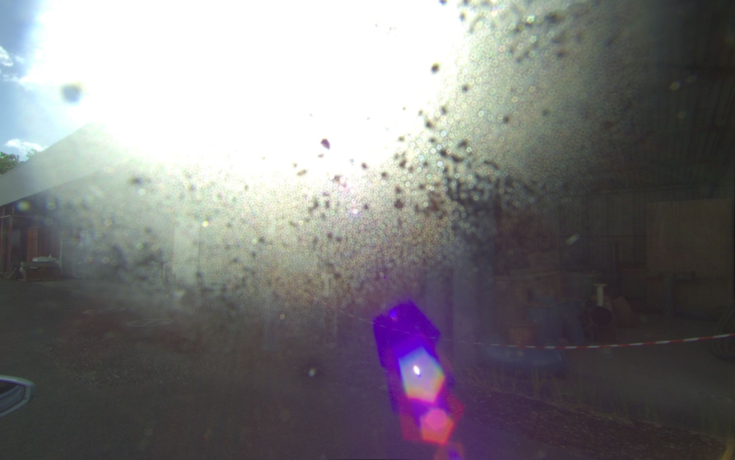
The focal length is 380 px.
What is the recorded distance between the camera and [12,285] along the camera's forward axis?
14864 mm

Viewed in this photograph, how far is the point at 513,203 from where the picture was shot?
1820 cm

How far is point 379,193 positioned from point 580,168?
30.4 feet

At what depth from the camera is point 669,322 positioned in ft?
27.3

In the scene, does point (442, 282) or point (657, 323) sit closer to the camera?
point (442, 282)

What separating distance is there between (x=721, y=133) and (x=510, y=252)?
357 inches

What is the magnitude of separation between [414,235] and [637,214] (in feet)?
30.8

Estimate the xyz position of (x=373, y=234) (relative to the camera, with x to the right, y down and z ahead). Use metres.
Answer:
(0.18, -0.09, 11.69)

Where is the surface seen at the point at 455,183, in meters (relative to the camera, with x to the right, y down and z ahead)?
(3.34, -1.95, 14.34)

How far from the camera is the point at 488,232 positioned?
201 inches

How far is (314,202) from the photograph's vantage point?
9.78 m

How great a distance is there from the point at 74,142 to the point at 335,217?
11.3 m

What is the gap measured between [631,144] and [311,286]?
413 inches

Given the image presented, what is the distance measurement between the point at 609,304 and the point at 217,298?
7.01m

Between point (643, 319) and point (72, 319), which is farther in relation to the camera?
point (643, 319)

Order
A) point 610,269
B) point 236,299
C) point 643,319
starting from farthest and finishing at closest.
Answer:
point 610,269 > point 643,319 > point 236,299

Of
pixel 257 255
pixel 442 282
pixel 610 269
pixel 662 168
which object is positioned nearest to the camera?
pixel 442 282

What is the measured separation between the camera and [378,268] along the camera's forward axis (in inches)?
312

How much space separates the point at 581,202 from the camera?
16441mm

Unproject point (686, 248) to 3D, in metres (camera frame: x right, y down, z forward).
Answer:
(7.81, 0.28, 9.21)

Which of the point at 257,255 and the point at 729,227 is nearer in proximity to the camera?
the point at 257,255

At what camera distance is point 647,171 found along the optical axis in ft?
44.3

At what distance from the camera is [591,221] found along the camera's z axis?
1613 cm
